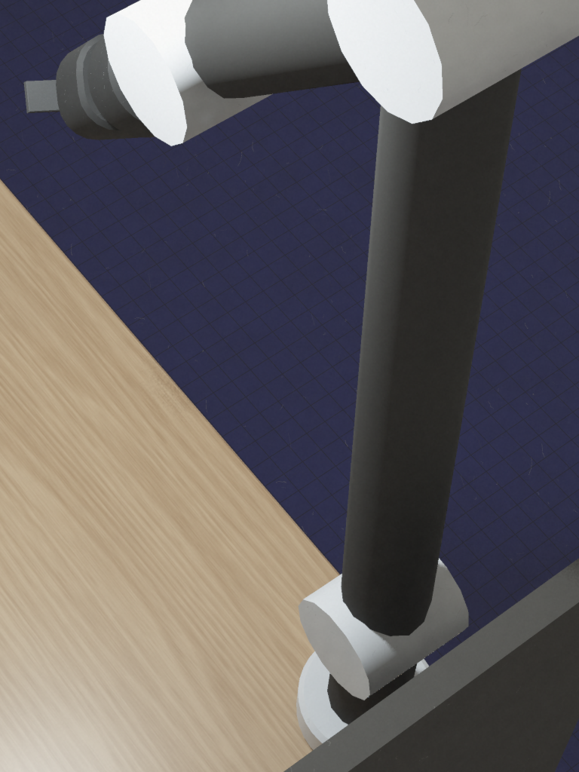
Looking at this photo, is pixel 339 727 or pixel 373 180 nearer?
pixel 339 727

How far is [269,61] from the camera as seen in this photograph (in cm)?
91.6

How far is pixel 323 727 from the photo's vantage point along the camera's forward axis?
1371mm

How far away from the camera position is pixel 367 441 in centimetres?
106.1

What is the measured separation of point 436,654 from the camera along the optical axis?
2455mm

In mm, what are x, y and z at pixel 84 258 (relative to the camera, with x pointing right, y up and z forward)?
(-300, 187, 2768)

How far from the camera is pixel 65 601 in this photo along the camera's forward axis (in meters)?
1.454

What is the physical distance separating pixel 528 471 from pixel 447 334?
167.3 centimetres

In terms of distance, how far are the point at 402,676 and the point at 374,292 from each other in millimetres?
426

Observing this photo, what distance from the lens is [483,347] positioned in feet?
8.903

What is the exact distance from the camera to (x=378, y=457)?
3.494ft

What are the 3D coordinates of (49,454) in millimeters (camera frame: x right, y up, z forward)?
(-193, -56, 1522)

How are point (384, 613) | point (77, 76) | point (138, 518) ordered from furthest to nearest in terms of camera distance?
point (138, 518)
point (384, 613)
point (77, 76)

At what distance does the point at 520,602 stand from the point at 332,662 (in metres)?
0.275

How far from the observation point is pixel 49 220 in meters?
2.801

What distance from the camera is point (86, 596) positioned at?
4.780 feet

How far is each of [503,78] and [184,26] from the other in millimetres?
237

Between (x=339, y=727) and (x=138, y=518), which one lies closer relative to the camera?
(x=339, y=727)

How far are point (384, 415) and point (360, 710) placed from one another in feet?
1.249

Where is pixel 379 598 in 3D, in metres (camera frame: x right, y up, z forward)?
(0.057, -0.134, 1.194)

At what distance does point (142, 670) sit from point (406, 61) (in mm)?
750

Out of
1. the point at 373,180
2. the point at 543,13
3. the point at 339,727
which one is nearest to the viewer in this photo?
the point at 543,13
